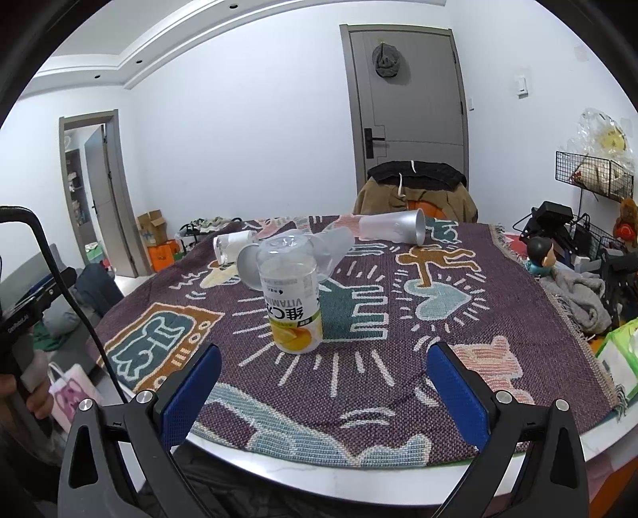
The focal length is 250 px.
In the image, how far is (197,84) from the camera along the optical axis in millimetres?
1480

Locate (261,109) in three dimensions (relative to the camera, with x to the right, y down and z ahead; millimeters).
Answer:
(-479, -1293, 1565)

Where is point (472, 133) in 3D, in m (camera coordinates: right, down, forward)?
(1.046, -0.987, 1.269)

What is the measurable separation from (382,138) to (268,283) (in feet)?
5.548

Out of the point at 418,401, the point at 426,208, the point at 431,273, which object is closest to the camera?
the point at 418,401

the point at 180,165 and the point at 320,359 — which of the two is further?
the point at 180,165

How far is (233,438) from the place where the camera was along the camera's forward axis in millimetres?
179

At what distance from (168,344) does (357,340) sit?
26.6 cm

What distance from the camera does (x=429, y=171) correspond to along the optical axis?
1.012 m

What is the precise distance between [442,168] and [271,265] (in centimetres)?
108.4

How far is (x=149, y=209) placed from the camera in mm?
2198

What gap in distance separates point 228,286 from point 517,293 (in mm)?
513

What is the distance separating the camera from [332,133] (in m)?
1.586

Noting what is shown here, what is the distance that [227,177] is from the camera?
1.888m

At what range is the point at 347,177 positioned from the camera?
5.675ft

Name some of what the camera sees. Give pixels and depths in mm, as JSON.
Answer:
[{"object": "table", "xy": [359, 466], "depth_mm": 150}]

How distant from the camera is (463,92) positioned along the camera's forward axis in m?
1.191

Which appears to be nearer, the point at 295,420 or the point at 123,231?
the point at 295,420
